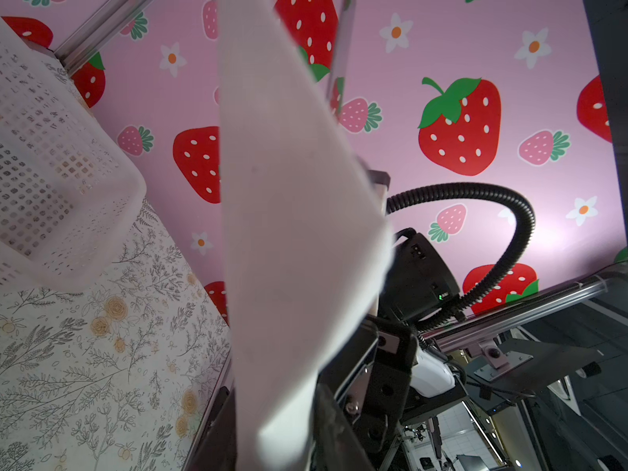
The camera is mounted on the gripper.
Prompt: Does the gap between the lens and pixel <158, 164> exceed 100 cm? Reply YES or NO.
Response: NO

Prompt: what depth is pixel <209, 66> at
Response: 57.1 cm

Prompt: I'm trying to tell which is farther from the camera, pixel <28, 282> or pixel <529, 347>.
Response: pixel <529, 347>

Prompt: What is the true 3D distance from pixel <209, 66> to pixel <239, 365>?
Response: 66.7 cm

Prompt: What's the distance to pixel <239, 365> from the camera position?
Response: 6.3 cm

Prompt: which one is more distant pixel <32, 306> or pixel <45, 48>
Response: pixel <45, 48>

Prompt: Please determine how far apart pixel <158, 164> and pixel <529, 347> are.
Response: 101.6 cm

